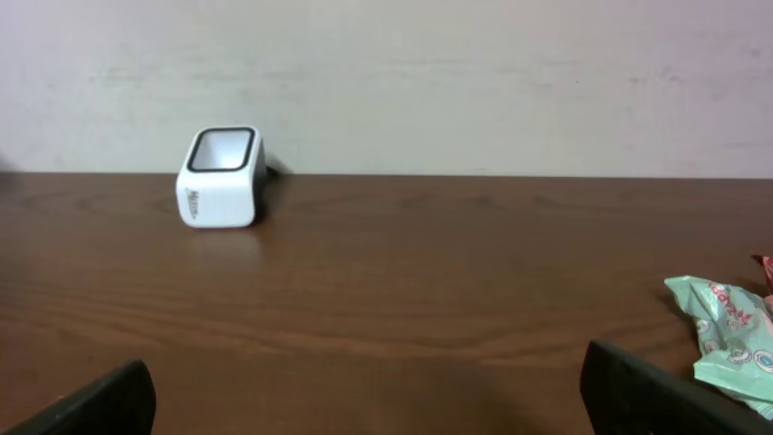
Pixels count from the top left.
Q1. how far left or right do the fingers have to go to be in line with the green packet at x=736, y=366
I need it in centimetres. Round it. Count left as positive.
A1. -24

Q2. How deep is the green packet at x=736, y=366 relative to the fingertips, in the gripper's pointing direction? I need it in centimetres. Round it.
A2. 14

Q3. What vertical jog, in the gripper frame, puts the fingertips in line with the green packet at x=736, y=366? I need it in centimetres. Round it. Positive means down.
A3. 12

